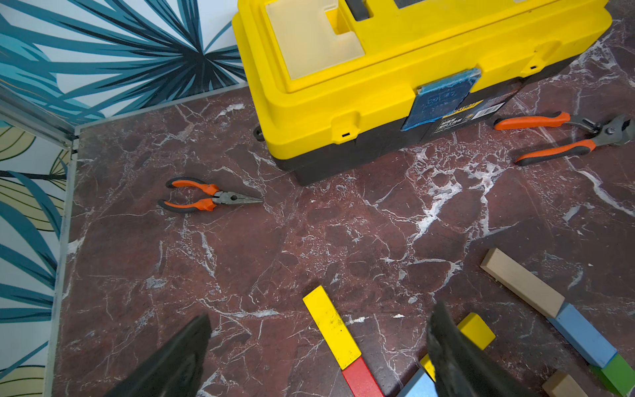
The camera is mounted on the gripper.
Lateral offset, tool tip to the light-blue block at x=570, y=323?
It comes to 30.5 cm to the right.
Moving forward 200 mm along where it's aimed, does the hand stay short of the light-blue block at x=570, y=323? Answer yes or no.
No.
